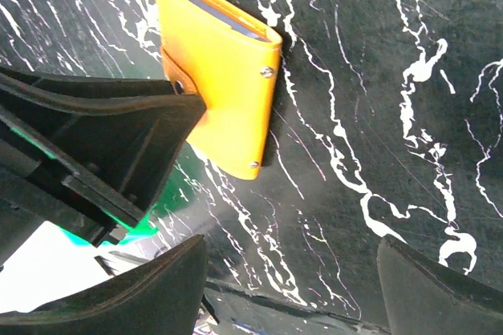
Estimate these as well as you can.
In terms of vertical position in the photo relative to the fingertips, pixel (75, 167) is further up.
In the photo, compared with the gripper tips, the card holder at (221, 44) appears higher.
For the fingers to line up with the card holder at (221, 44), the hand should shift 0.036 m to the left.
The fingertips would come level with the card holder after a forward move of 0.099 m.
